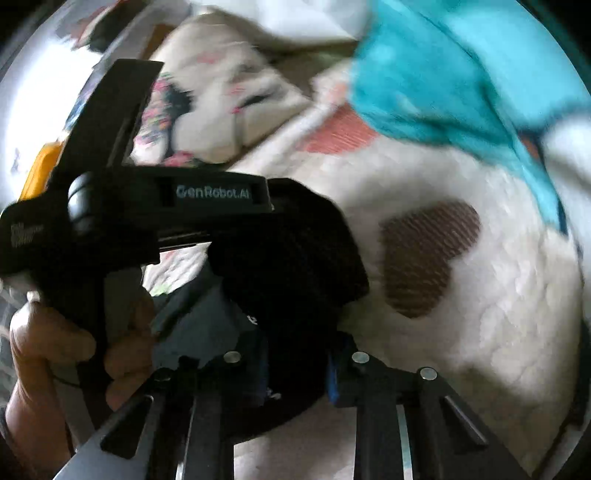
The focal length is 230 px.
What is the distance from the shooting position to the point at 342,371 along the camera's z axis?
77mm

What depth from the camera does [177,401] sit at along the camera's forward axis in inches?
2.39

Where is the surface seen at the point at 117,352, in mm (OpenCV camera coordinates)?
(-86, 49, 79)

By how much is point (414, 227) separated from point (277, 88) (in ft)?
1.006

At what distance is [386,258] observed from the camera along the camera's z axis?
13.8 centimetres

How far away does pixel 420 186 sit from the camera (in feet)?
0.456

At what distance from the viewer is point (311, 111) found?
281 millimetres

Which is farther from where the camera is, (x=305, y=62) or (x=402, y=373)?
(x=305, y=62)

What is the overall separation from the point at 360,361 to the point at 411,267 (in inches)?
2.84

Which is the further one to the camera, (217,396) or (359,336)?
(359,336)

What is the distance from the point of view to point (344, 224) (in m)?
0.149

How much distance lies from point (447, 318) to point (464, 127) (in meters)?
0.123

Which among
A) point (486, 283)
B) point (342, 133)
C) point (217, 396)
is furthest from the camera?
point (342, 133)

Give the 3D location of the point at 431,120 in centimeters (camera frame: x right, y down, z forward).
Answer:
(9.8, -9.5, 11.7)

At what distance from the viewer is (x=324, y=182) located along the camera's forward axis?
0.672 feet

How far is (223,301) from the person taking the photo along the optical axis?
0.195m

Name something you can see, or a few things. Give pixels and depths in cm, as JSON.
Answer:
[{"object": "brown heart", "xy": [424, 258], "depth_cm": 12.1}]

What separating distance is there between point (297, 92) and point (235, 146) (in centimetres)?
13.5
